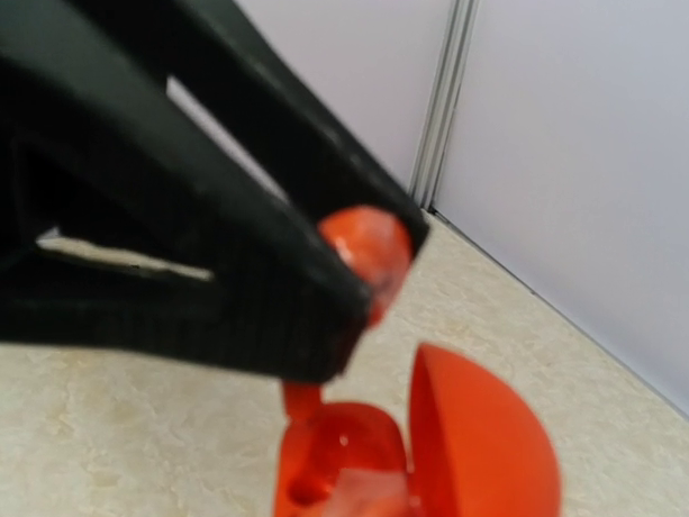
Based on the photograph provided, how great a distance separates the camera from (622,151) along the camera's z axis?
2.141 feet

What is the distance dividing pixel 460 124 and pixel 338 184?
0.871 m

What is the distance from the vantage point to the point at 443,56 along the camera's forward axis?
2.877 ft

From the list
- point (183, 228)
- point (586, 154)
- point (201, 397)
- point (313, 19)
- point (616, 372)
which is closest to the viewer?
point (183, 228)

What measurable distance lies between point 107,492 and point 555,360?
0.482m

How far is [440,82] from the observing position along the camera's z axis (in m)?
0.892

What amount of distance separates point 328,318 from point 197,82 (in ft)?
0.143

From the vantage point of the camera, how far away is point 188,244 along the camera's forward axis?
0.207 ft

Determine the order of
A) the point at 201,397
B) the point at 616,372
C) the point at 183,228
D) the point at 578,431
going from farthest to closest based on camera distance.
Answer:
the point at 616,372 → the point at 578,431 → the point at 201,397 → the point at 183,228

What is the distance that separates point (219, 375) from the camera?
1.692 ft

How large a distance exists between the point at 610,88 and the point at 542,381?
14.42 inches

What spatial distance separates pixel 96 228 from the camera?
0.108 meters

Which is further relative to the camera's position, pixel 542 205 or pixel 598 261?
pixel 542 205

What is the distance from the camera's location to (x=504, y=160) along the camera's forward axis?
2.721ft

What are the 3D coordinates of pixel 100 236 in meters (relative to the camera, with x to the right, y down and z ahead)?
(-0.049, -0.004, 0.110)

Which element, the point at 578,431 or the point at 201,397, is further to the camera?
the point at 578,431

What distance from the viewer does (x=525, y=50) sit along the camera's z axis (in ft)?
2.513

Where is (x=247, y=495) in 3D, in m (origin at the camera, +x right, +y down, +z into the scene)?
(-0.072, 0.177, 0.406)

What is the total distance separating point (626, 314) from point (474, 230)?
297 millimetres

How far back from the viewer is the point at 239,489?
0.409 metres

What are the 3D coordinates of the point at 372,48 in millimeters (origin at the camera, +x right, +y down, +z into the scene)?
(42, -309, 817)
